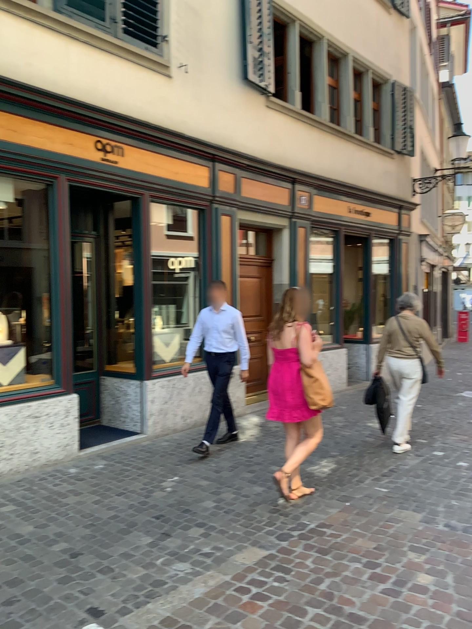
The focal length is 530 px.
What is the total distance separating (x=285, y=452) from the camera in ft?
14.1

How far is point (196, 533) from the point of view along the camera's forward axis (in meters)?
3.57

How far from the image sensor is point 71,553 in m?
3.29

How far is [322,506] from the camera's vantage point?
13.1 ft

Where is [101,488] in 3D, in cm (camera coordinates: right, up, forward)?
(-112, -145, 434)

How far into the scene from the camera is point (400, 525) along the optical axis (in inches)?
143

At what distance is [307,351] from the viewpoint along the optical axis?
4.04 m

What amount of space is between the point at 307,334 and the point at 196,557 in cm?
176

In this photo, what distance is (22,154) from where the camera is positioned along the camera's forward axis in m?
4.67

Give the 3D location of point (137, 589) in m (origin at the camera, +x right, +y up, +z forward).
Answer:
(-0.54, -1.52, 2.88)

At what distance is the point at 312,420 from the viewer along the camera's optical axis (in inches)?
163

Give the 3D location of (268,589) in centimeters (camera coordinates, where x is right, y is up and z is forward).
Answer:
(17, -150, 285)

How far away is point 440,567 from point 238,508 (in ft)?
4.89

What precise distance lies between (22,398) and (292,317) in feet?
8.78

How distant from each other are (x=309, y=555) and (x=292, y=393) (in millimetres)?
1183

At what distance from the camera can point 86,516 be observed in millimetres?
3820
